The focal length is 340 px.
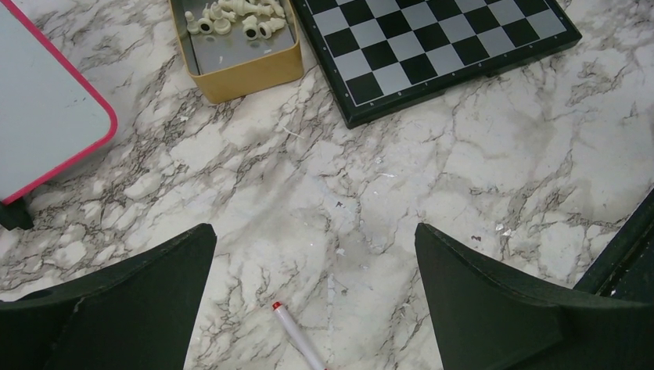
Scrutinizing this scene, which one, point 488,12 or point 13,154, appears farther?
point 488,12

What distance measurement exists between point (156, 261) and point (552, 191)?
36.7 cm

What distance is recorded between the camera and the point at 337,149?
0.357m

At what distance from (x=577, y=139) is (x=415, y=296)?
242 millimetres

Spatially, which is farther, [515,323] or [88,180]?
[88,180]

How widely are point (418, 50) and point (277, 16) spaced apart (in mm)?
169

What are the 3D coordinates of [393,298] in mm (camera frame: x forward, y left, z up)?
(312, -61, -105)

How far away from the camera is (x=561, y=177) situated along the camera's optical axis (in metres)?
0.341

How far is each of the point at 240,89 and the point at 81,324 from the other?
1.070ft

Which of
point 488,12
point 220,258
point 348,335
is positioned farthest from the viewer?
point 488,12

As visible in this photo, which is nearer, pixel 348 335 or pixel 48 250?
pixel 348 335

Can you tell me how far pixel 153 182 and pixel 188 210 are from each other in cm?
5.0

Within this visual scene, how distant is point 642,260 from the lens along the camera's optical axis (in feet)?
1.038

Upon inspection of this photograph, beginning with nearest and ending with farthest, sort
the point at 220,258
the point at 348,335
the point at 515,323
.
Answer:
the point at 515,323 < the point at 348,335 < the point at 220,258

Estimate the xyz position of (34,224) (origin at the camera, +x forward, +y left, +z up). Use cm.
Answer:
(34.2, 29.6, -4.0)

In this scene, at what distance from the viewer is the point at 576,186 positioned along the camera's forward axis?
1.109ft

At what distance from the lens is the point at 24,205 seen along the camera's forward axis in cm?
34.1

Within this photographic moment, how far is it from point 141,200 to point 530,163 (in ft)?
1.320

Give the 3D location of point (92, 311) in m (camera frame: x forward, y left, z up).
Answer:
(0.072, 0.050, -0.027)

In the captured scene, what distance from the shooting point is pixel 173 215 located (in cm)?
34.1

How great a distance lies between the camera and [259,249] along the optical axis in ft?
1.078

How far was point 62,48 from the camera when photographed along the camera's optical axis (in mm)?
403

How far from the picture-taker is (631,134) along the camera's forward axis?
35.3 centimetres
